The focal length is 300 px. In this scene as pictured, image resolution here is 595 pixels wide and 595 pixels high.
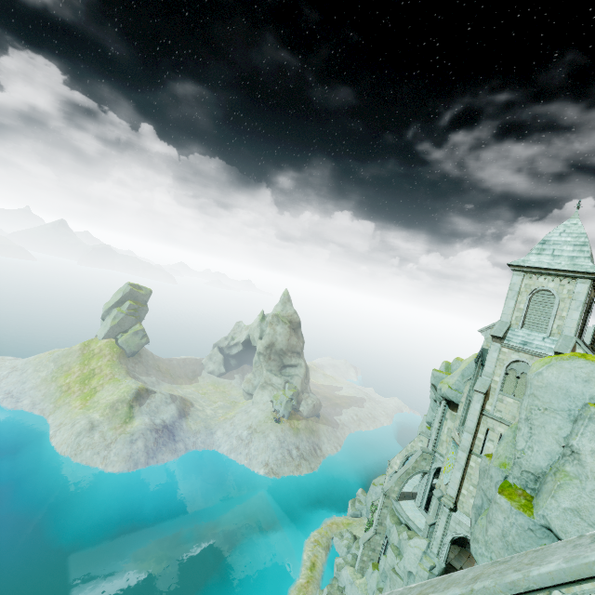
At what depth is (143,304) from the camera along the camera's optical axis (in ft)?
257

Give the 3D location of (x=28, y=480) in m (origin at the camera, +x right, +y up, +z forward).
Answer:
(-41.95, -28.48, 46.38)

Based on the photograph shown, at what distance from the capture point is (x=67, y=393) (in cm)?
6072

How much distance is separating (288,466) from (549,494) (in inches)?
2331

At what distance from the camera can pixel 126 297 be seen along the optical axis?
75500mm

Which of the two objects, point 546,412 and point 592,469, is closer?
point 592,469

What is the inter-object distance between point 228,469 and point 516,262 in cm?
5756

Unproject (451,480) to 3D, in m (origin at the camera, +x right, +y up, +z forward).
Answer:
(13.24, -15.72, 25.59)

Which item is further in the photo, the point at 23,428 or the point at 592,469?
the point at 23,428

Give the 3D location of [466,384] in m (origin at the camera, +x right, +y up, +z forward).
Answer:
(15.32, -7.89, 27.02)

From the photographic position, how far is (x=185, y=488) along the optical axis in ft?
165

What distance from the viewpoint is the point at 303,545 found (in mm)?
43125

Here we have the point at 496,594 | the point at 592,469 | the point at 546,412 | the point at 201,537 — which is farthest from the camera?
the point at 201,537

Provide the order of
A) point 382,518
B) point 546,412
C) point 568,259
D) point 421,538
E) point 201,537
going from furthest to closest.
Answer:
point 201,537
point 382,518
point 421,538
point 568,259
point 546,412

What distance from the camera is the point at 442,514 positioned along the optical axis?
25.6 meters

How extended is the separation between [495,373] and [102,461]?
5778 cm

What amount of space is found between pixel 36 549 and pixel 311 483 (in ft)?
138

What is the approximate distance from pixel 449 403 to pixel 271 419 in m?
41.4

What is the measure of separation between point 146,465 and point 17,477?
1870cm

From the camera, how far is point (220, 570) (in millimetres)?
40844

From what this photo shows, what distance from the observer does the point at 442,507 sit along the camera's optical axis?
25859 mm

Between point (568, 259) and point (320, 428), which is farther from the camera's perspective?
point (320, 428)

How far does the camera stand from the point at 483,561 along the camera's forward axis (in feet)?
27.3
